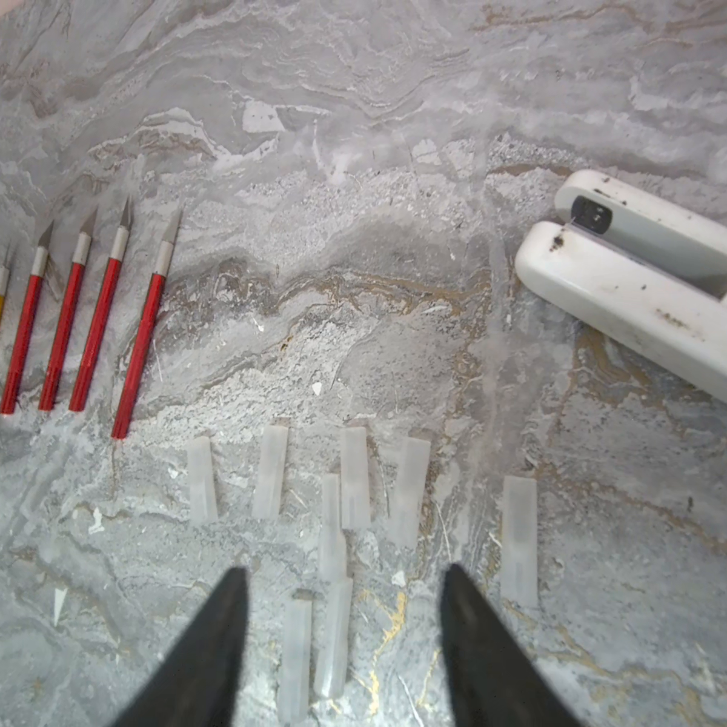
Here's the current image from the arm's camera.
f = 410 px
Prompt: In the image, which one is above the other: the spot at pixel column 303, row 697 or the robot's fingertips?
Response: the robot's fingertips

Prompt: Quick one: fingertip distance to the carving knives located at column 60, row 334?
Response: 28.1 centimeters

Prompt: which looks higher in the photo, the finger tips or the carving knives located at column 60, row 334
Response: the carving knives located at column 60, row 334

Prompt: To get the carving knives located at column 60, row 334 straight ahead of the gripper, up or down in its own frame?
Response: down

